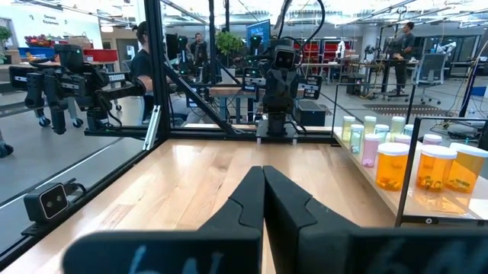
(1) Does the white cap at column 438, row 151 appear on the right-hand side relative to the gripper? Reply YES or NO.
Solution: YES
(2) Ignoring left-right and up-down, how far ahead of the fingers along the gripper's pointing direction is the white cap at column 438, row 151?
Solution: 0.246 metres
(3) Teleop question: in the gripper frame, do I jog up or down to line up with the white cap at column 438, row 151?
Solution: down
